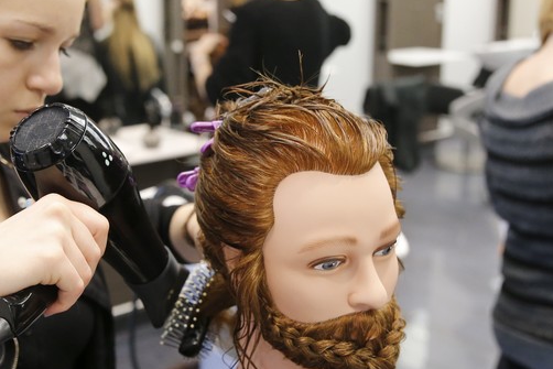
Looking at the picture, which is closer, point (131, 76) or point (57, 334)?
point (57, 334)

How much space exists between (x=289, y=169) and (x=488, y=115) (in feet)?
3.55

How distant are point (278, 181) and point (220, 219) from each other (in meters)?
0.07

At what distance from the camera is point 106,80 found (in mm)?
2978

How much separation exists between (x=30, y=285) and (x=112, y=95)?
2602 mm

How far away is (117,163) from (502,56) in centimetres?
503

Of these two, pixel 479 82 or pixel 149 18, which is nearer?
pixel 149 18

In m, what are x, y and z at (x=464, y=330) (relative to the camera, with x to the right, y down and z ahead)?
(0.81, 0.63, 3.24)

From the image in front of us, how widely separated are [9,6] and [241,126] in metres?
0.27

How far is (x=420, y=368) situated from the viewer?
9.57 ft

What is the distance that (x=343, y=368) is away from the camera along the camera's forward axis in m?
0.67

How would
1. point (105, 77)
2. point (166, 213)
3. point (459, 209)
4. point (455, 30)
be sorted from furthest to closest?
point (455, 30) → point (459, 209) → point (105, 77) → point (166, 213)

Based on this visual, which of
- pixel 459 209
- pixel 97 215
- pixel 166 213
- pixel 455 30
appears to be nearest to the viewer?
pixel 97 215

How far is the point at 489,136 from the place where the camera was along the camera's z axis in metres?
1.62

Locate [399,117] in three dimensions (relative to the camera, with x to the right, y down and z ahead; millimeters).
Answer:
(852, -466, 5173)

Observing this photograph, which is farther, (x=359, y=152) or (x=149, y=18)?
(x=149, y=18)

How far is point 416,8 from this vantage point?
613cm

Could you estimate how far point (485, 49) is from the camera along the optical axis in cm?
540

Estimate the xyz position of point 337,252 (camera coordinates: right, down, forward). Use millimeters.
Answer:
(54, 60, 660)

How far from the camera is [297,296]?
67cm

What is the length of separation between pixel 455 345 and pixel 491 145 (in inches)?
67.1

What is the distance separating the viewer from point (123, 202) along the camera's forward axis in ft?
2.04

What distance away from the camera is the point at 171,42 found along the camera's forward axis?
3285 mm
